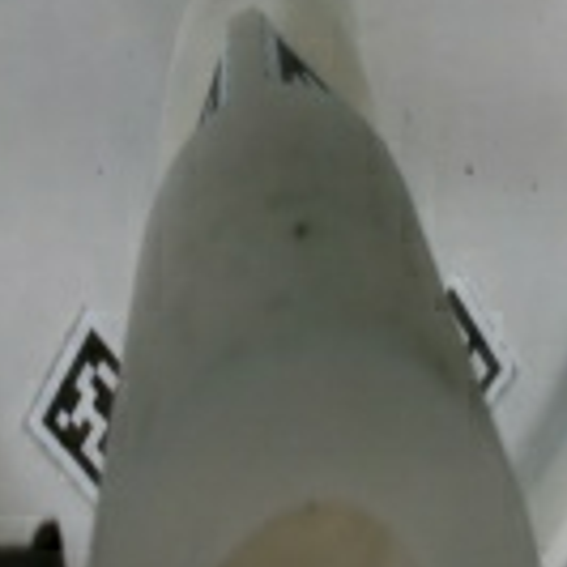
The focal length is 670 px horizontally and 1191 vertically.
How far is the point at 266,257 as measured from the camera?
63mm

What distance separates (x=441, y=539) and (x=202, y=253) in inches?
1.09

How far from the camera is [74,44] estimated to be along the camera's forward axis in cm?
14.8

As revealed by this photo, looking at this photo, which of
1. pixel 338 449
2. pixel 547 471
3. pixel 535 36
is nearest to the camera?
pixel 338 449

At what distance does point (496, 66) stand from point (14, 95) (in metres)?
0.109

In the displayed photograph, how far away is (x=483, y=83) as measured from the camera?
0.156 metres

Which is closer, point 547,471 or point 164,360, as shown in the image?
point 164,360

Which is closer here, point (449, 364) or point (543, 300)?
point (449, 364)

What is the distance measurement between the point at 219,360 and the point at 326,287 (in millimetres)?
10

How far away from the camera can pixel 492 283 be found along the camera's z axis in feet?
0.555

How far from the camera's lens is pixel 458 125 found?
158 millimetres

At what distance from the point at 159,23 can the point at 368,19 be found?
4.7 centimetres

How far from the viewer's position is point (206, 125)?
0.089 m

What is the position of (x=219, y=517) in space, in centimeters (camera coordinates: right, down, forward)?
(-0.5, 1.1, 5.8)

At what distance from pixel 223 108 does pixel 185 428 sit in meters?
0.039

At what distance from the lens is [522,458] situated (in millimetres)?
182

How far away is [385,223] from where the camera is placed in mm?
71

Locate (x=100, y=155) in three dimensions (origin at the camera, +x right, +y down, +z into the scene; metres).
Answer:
(-0.042, -0.017, 0.155)

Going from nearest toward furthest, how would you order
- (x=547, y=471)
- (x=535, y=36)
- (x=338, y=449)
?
1. (x=338, y=449)
2. (x=535, y=36)
3. (x=547, y=471)

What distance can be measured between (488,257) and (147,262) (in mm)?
110

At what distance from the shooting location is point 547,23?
15.3 cm

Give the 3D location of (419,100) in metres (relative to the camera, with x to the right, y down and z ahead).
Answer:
(0.032, -0.024, 0.156)

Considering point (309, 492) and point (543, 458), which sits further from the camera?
point (543, 458)
